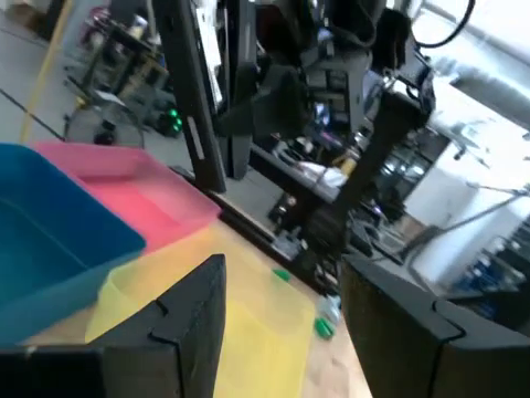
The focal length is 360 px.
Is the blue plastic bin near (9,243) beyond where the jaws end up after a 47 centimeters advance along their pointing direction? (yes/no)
no
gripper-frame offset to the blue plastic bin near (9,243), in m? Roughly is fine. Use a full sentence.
Go 0.24 meters to the left, 0.10 meters down and 0.22 meters forward.
